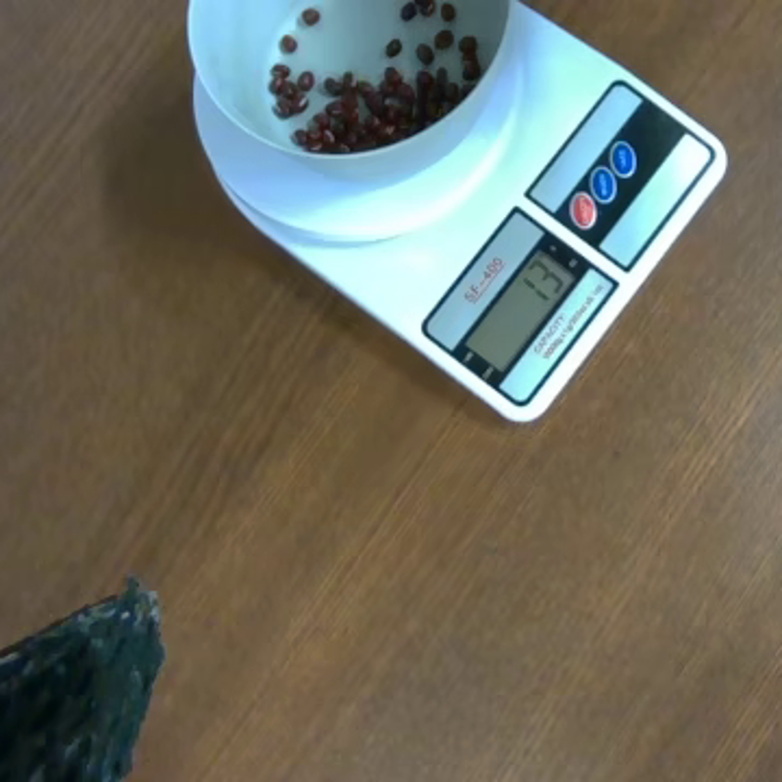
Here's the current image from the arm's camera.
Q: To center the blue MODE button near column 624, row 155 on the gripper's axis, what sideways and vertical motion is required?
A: right 0.055 m and up 0.030 m
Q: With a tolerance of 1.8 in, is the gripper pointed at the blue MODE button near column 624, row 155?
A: no
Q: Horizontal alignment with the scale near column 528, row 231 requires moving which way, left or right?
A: right
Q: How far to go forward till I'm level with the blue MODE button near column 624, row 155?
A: about 0.250 m
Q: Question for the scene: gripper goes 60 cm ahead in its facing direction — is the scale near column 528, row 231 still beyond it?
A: no
